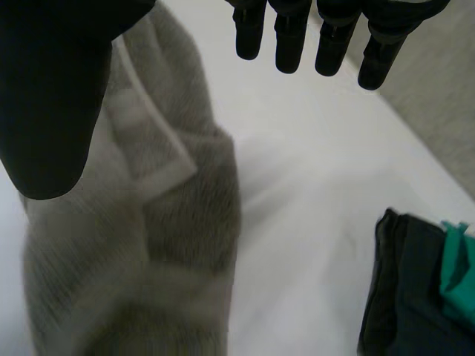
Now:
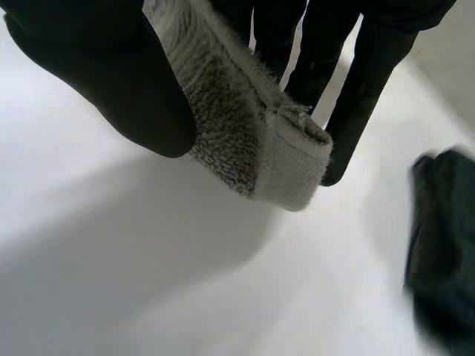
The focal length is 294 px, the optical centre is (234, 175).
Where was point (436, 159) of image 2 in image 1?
[399, 218]
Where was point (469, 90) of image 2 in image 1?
[455, 125]
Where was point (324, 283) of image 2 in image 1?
[284, 342]
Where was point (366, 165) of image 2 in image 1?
[336, 224]
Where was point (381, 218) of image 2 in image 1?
[344, 276]
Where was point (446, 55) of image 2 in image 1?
[433, 90]
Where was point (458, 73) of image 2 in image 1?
[444, 108]
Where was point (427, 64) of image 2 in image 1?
[416, 98]
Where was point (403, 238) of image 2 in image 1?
[362, 294]
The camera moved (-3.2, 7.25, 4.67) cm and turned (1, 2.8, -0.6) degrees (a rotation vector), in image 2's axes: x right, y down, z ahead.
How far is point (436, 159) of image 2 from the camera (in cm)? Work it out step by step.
Match in image 1: (399, 218)
Lens distortion: small
With the camera's turn undone = (399, 218) rotated by (-1, -2.8, 0.6) degrees = (381, 224)
Shift in y = 224 - 159 = 65 px
Pixels from centre = 224 - 175 = 49 px
Depth = (focal length · move down - pixels from centre · move ahead) / shift = (294 · 7.25 - 49 · 4.67) / 65 = (2131.5 - 228.83) / 65 = 1902.67 / 65 = 29.3 cm
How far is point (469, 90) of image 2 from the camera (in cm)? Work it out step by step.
Match in image 1: (455, 125)
Lens distortion: small
With the camera's turn undone = (455, 125) rotated by (-1, -2.8, 0.6) degrees = (433, 134)
Shift in y = 134 - 90 = 44 px
Pixels from centre = 134 - 175 = -41 px
Depth = (focal length · move down - pixels from centre · move ahead) / shift = (294 · 7.25 - (-41) · 4.67) / 44 = (2131.5 - (-191.47)) / 44 = 2322.97 / 44 = 52.8 cm
